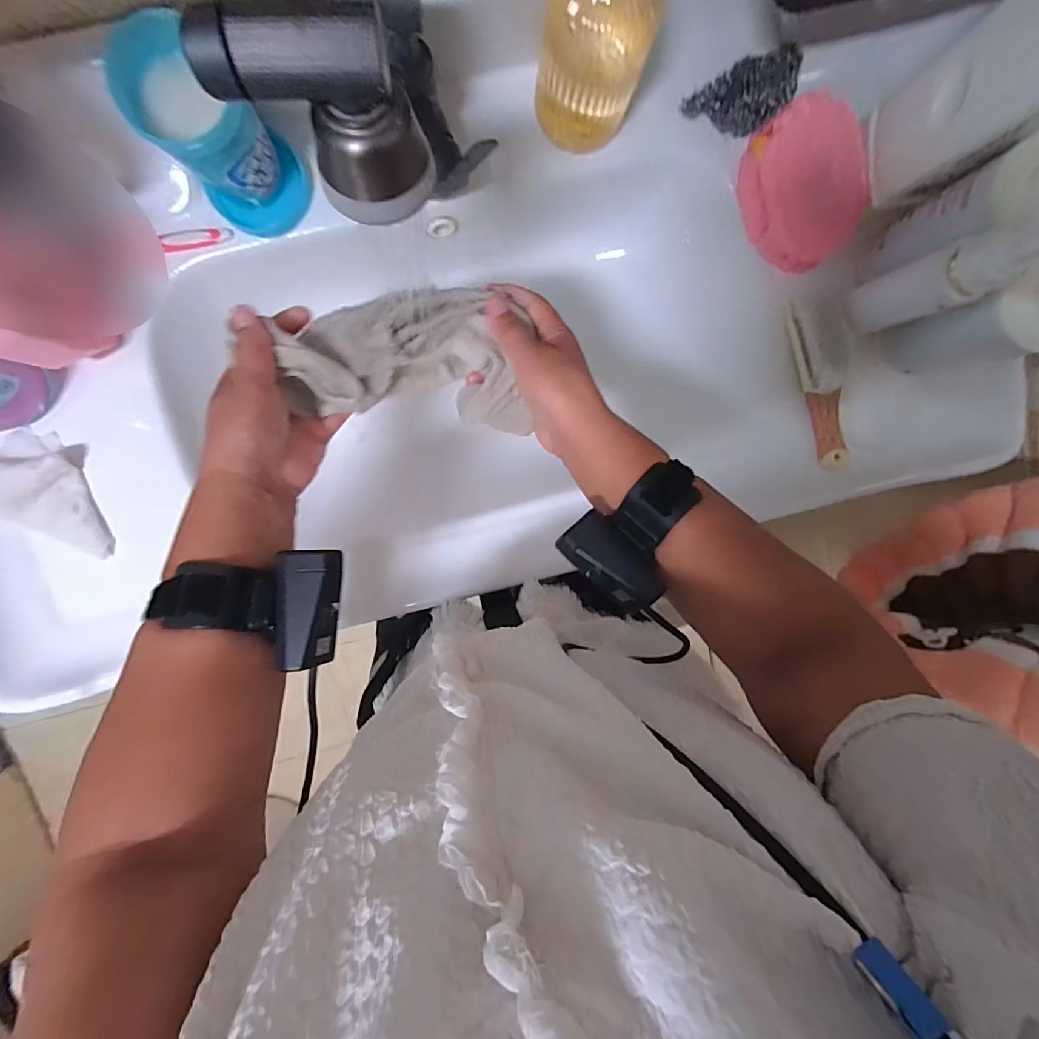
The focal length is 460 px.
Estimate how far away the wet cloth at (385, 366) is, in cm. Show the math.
Opposite edges: (276, 368), (511, 368)
Physical span across the line of sight ≈ 17.6 cm
Apparent span = 511 - 276 = 235 px
Depth = focal length * physical span / apparent span = 460 * 17.6 / 235 = 34.5 cm
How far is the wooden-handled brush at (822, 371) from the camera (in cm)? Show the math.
Opposite edges: (806, 294), (844, 464)
Physical span across the line of sight ≈ 16.5 cm
Apparent span = sqrt((844 - 806)^2 + (464 - 294)^2) = 174 px
Depth = focal length * physical span / apparent span = 460 * 16.5 / 174 = 43.6 cm
